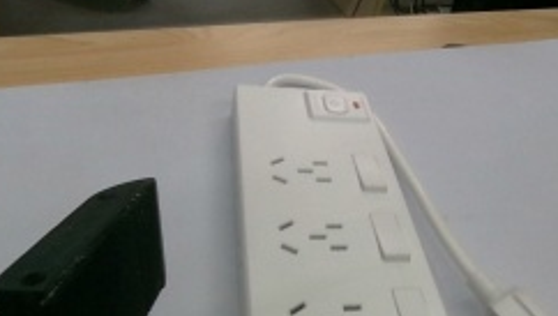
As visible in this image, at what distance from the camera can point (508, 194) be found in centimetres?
31.1

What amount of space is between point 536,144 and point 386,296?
21.5cm

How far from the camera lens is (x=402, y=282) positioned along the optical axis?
0.219 m

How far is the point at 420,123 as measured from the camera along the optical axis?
1.163 ft

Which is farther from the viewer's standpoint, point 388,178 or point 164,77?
point 164,77

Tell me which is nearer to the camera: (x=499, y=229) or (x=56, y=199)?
(x=56, y=199)

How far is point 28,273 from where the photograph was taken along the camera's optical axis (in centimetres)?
6.8

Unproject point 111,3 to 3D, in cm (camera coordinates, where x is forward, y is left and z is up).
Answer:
(171.7, 55.2, 51.3)

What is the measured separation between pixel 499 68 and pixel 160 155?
308 mm

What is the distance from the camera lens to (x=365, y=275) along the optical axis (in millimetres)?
219

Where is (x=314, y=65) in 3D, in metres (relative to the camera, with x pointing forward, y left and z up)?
(0.388, -0.028, 0.071)

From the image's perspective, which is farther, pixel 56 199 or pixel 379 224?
pixel 56 199

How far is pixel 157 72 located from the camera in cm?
39.0

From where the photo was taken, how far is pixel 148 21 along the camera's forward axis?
65.36 inches

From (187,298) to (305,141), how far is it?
106mm

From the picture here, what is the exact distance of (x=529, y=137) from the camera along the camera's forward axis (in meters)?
0.362

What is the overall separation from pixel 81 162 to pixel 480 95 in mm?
298
